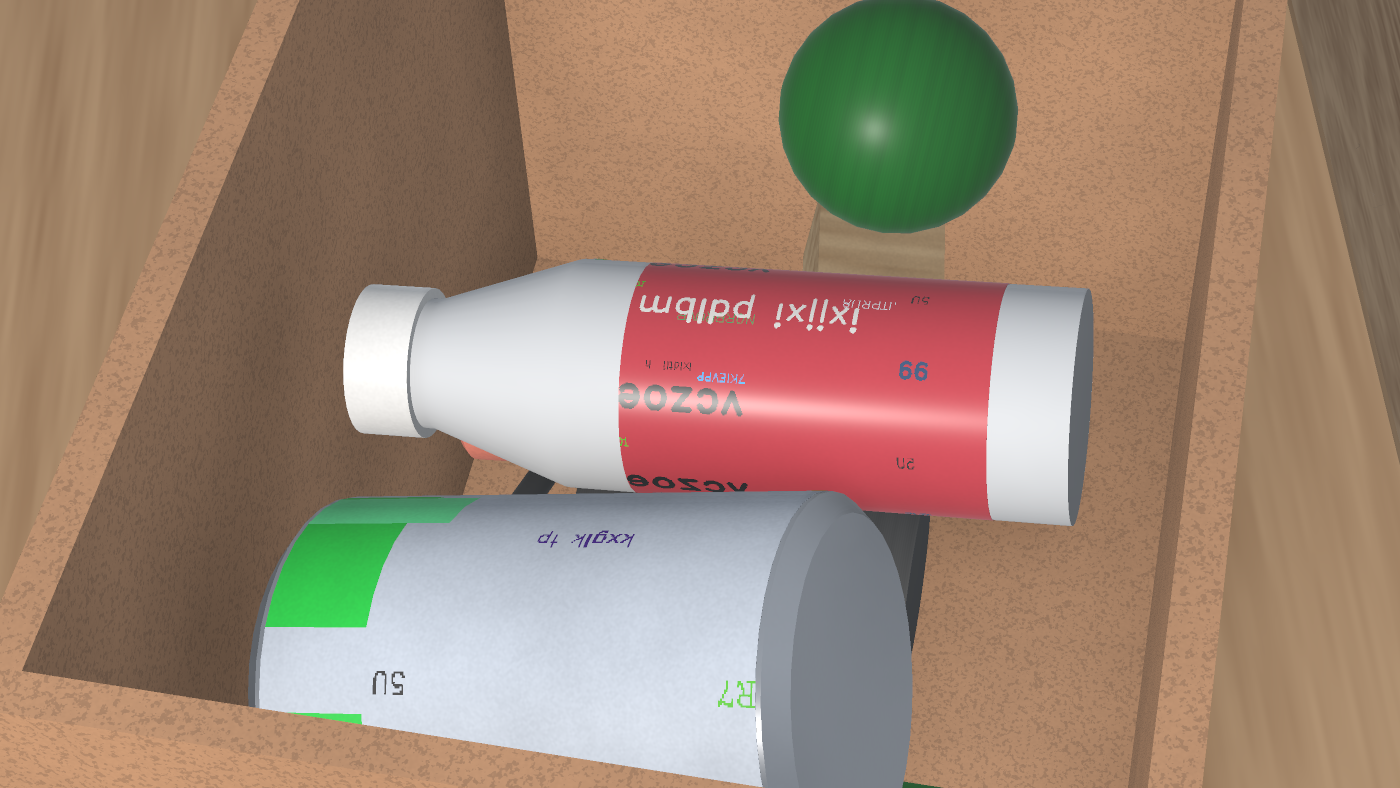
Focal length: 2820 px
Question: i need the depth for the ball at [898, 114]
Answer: approx. 25.4 inches

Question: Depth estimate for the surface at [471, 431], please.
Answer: approx. 21.7 inches

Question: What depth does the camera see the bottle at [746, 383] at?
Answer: approx. 20.7 inches

